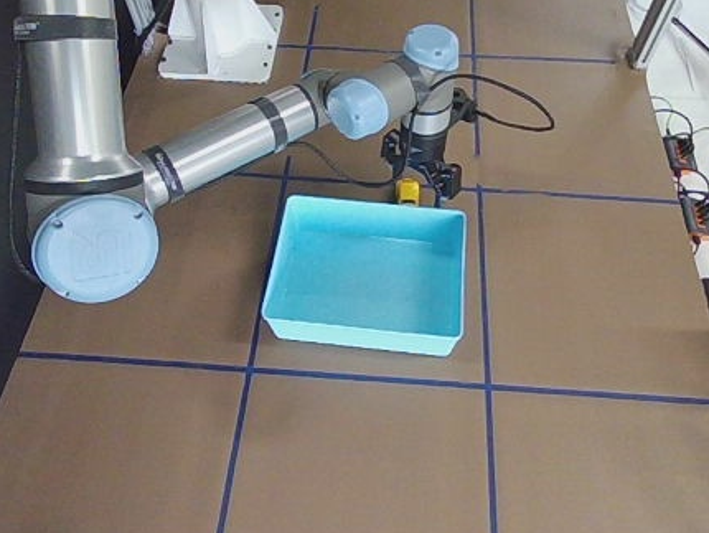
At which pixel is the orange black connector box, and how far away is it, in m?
(680, 149), 1.383 m
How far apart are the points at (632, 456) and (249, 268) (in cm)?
71.1
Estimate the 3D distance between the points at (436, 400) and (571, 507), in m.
0.247
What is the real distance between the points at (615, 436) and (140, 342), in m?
0.799
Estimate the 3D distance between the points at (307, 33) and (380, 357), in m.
0.846
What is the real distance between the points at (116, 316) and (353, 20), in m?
0.903
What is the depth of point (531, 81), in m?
1.417
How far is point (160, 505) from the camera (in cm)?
90.7
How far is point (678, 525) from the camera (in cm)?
89.0
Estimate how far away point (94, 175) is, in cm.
59.9
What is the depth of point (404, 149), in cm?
95.7
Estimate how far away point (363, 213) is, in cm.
112.4
